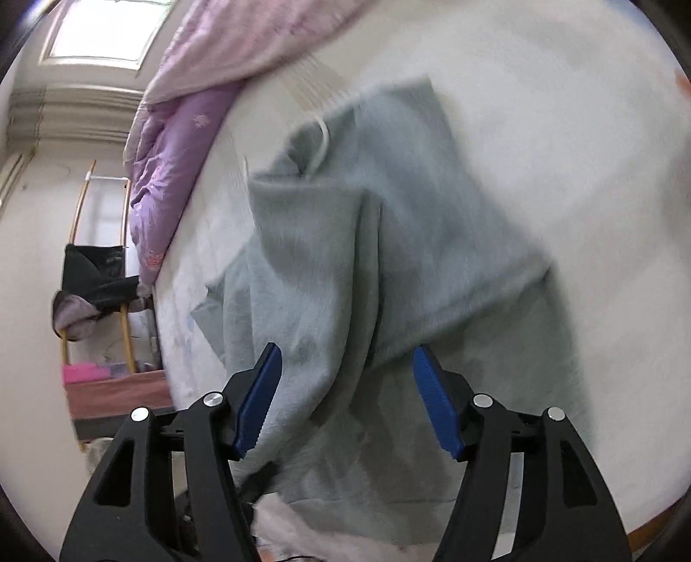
* **farther of the spot at (146, 172) and the spot at (469, 201):** spot at (146, 172)
* **farther of the spot at (372, 299) and the spot at (163, 124):** spot at (163, 124)
* **farther of the spot at (493, 206) and the spot at (379, 335):** spot at (379, 335)
* **range to the spot at (518, 116) (centimeters):** 14.7
* **the spot at (469, 201) distance from the spot at (379, 335) (centimeters):** 13.0
* **real distance the spot at (163, 124) to the spot at (493, 206) (centimeters):** 94.1
* **real distance the spot at (372, 299) to the spot at (518, 116) (centimeters):** 19.6
